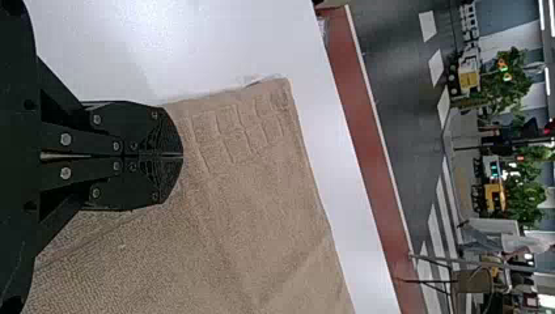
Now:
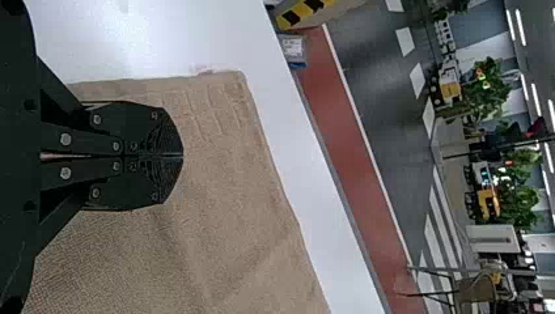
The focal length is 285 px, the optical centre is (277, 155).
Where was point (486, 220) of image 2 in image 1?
[490, 214]
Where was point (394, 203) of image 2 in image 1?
[401, 192]
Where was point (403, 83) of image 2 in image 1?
[421, 70]
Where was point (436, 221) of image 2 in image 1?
[440, 212]
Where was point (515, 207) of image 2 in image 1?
[521, 203]
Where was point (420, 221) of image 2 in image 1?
[425, 211]
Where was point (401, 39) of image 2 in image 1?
[423, 24]
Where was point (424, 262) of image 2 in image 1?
[425, 251]
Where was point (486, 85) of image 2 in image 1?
[507, 77]
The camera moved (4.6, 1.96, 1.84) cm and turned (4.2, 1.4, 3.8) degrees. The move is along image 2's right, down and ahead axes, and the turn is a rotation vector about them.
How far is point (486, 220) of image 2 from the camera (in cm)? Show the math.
In image 1: (490, 214)
Lens distortion: small
Without the rotation = (490, 214) rotated by (-4.2, -1.4, -3.8) degrees = (487, 221)
Parallax in x = 487 - 486 = 1 px, too small to triangulate
Estimated depth ≈ 752.5 cm
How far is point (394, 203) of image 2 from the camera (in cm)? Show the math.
In image 1: (401, 192)
Lens distortion: small
Without the rotation = (401, 192) rotated by (-4.2, -1.4, -3.8) degrees = (397, 205)
Parallax in x = 397 - 394 = 3 px, too small to triangulate
Estimated depth ≈ 337.1 cm
